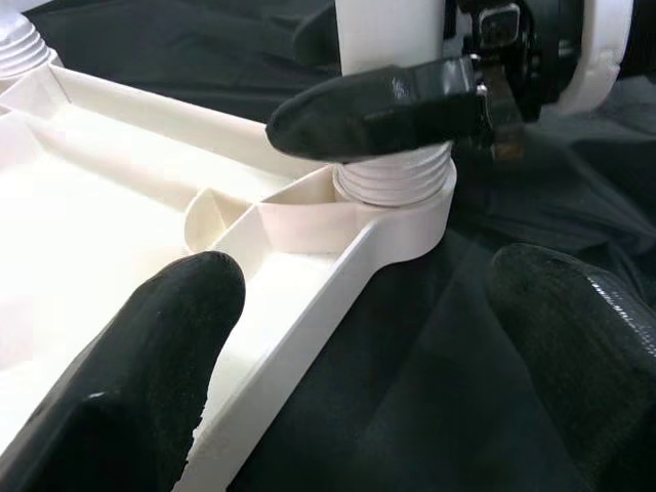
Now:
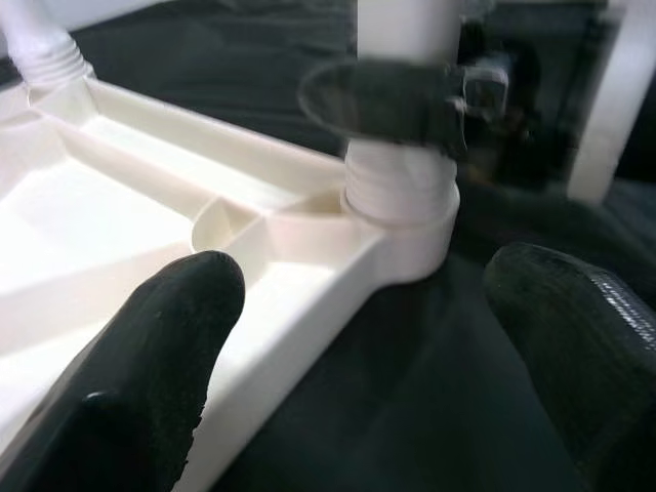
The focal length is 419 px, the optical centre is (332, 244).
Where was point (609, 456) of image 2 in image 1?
on the gripper
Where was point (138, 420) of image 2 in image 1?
on the gripper
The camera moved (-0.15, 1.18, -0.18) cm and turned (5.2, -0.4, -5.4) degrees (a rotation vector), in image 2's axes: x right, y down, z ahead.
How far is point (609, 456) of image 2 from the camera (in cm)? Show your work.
Match in image 1: it moves with the camera, so can't triangulate
Depth by eye ≈ 6.3 cm
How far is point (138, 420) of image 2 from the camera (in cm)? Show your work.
Match in image 1: it moves with the camera, so can't triangulate
Depth by eye ≈ 5.8 cm
